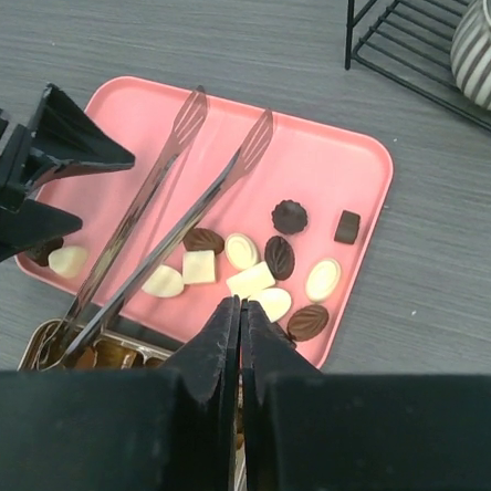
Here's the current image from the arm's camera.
Is the pink tray located at <333, 169> farther from the right or left edge of the photo? Answer: left
If someone blew on the pink tray located at <333, 169> from the side facing away from the middle of the photo, which way would it drift in the image, left or right? Answer: left
